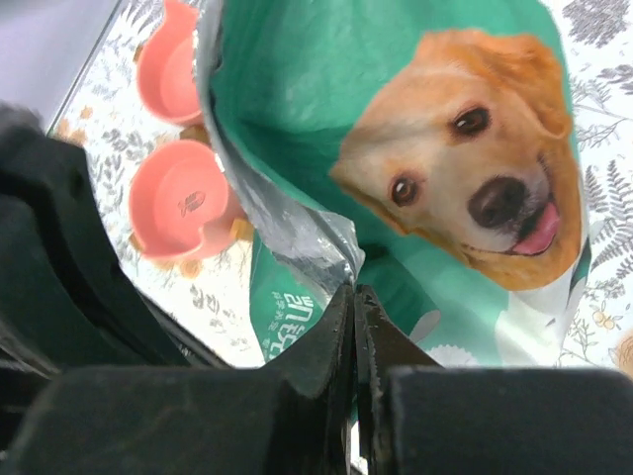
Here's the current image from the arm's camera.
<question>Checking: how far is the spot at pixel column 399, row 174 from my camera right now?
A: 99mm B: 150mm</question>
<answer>B</answer>
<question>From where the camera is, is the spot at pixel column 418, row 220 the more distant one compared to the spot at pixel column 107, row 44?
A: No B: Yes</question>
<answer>A</answer>
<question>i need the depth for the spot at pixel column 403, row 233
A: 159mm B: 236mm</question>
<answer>A</answer>
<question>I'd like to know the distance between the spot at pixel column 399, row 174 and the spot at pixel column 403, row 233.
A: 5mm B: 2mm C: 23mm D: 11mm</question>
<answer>C</answer>
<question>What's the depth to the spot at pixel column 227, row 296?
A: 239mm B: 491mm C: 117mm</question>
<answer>B</answer>
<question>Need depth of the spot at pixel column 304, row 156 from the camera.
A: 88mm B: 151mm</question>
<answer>B</answer>
